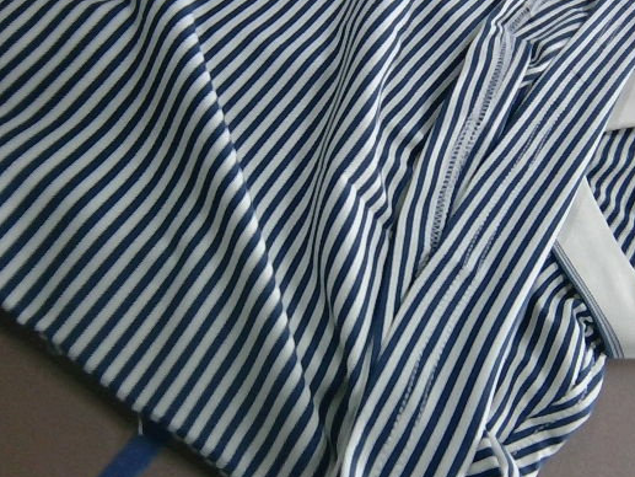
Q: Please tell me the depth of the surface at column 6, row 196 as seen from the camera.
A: 7.2 in or so.
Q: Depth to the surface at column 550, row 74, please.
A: 11.1 in from the camera.
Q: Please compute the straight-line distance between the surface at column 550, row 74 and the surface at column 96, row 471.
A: Close to 10.3 in.
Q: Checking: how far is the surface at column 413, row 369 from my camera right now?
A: 7.9 in.
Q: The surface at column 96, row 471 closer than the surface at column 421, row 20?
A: Yes.
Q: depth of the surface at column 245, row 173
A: The depth is 8.5 in.
